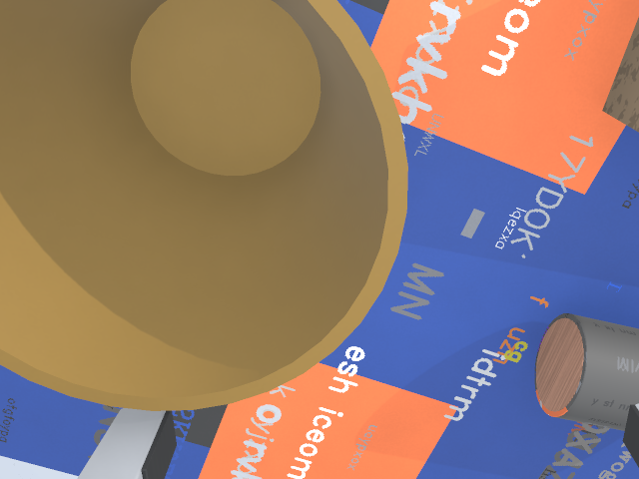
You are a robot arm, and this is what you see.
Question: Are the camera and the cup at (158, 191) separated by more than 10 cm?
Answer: yes

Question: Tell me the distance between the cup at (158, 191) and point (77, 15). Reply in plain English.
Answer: The 3D distance between the cup at (158, 191) and point (77, 15) comes to 4.9 cm.

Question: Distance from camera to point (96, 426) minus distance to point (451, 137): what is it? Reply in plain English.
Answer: The range offset of point (96, 426) beyond point (451, 137) is 4.9 cm.

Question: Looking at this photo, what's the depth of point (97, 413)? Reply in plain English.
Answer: Seen from the camera, point (97, 413) lies at a depth of 22.6 cm.

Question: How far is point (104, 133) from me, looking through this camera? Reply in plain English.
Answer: The scene depth at point (104, 133) is 15.8 cm.

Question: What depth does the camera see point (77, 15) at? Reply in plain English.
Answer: The depth of point (77, 15) is 13.0 cm.

